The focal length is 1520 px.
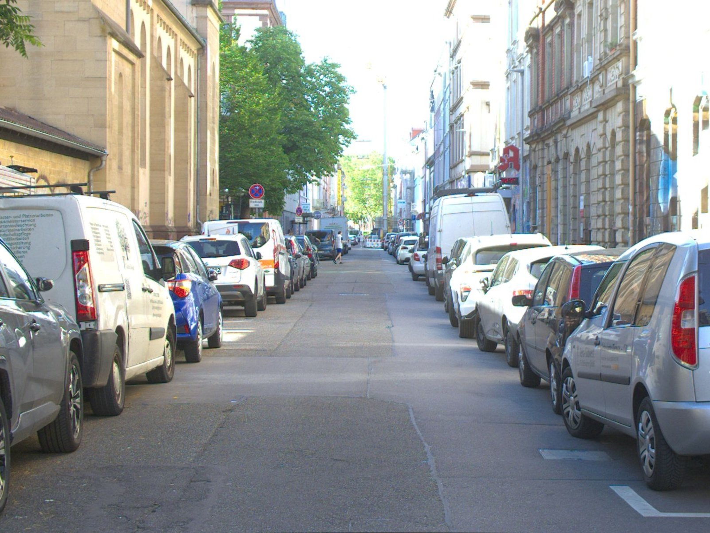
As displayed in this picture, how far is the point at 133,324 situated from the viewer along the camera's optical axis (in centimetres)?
1335

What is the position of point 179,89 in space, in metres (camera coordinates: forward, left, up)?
(47.98, 5.53, 5.53)

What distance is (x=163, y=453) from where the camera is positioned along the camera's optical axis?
11166 millimetres

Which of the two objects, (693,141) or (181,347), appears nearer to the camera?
(181,347)

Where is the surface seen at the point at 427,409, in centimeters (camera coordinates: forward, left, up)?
(1444, -69, -134)

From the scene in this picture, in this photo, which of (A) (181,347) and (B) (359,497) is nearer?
(B) (359,497)

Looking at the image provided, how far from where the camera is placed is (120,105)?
3722 cm

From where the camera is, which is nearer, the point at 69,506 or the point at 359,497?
the point at 69,506

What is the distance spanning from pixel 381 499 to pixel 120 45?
29.2 meters

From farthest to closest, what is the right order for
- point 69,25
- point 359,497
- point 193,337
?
point 69,25 → point 193,337 → point 359,497

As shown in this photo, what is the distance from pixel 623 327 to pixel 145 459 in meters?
3.51

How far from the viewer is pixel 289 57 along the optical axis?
76.8 m

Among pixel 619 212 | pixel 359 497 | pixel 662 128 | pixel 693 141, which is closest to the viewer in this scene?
pixel 359 497

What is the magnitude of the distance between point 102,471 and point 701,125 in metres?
18.6

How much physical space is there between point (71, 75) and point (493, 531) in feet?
99.9

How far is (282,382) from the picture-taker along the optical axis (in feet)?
54.6

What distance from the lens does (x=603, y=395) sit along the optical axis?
10.9 metres

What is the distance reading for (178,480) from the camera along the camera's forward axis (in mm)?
9911

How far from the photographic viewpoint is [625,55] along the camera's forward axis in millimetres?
33677

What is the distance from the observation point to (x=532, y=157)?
54.2 metres

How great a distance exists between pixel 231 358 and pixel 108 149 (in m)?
16.8

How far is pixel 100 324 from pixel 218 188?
4794cm

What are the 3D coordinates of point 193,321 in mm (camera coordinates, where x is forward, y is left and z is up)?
(18141, 1919, -652)
